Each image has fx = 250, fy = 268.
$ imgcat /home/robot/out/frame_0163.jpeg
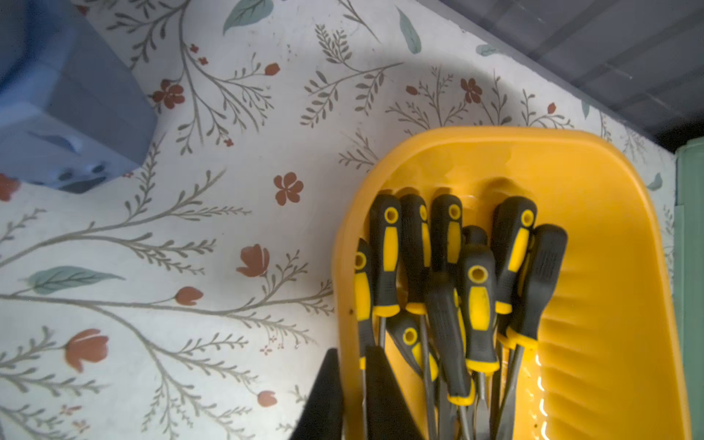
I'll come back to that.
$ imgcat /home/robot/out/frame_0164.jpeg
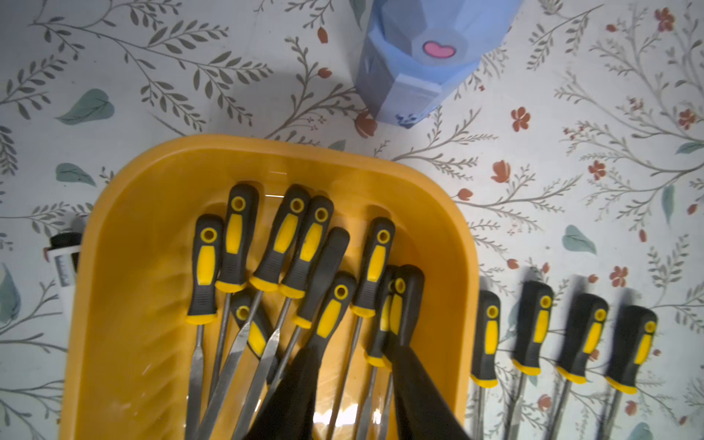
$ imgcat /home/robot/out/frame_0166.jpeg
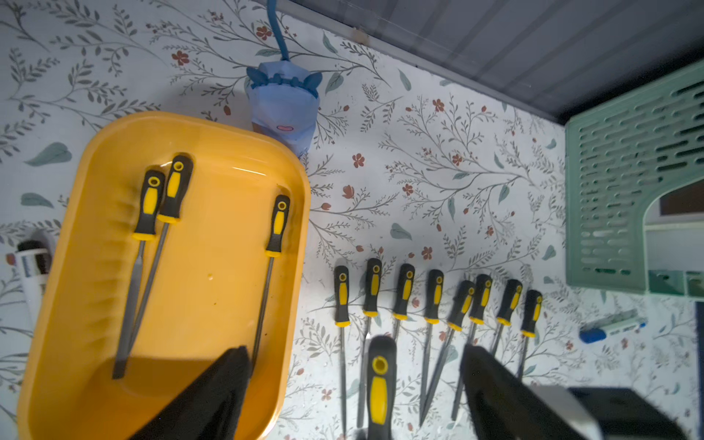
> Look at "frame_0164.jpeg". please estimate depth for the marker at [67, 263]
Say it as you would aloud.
fourteen centimetres
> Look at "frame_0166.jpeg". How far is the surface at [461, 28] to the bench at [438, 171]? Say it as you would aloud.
seventeen centimetres
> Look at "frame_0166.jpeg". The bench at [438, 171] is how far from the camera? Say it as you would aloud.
thirty-three centimetres
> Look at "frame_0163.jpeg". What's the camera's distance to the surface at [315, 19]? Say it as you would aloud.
fifteen centimetres
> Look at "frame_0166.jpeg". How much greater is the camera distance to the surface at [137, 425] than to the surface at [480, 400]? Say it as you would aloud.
twelve centimetres
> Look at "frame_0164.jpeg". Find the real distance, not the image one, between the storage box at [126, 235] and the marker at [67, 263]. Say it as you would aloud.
seven centimetres
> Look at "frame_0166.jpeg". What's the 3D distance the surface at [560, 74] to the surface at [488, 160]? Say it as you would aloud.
sixteen centimetres
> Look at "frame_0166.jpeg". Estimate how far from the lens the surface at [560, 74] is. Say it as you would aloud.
thirty-six centimetres
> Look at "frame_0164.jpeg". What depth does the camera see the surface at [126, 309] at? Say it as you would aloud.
eleven centimetres
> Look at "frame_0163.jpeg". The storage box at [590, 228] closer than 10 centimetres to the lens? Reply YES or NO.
NO
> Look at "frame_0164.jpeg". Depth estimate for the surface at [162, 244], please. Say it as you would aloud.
thirteen centimetres
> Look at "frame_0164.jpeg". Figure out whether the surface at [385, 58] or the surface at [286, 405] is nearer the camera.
the surface at [286, 405]
